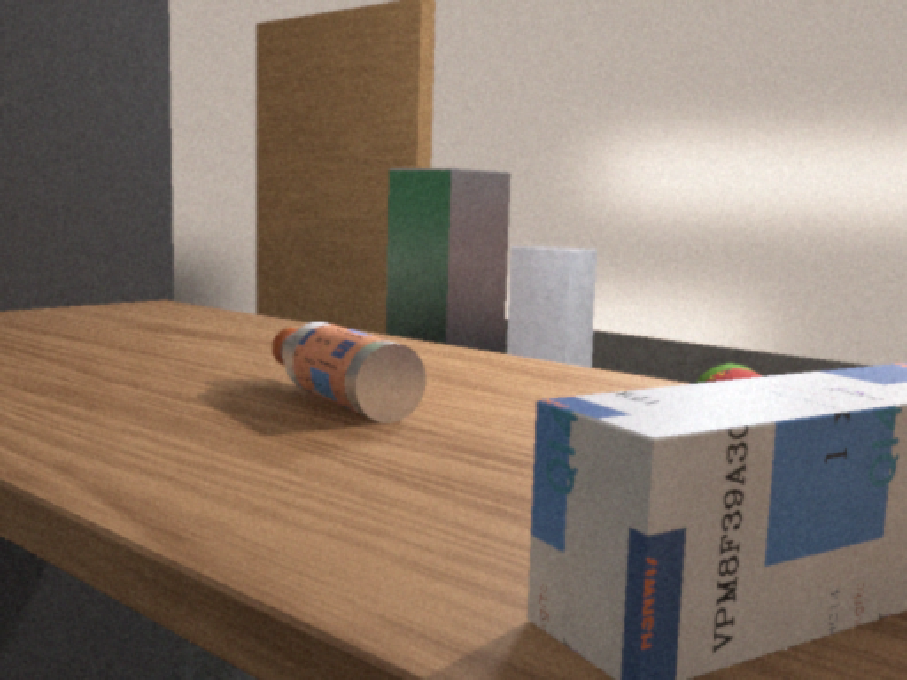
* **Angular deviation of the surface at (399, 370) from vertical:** 0°
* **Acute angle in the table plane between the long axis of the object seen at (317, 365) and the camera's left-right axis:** 57°
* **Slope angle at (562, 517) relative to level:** 90°
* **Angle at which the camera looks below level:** 8°
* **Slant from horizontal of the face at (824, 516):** 90°
